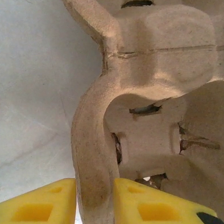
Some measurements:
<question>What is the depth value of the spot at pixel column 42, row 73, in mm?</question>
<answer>131 mm</answer>
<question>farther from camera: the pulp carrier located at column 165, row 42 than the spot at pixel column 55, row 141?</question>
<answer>no</answer>
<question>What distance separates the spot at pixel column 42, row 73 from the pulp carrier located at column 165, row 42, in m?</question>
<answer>0.073 m</answer>
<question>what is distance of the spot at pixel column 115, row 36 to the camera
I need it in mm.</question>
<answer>93 mm</answer>
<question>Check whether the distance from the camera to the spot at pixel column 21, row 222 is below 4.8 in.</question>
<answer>yes</answer>
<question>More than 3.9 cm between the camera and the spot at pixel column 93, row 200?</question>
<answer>yes</answer>
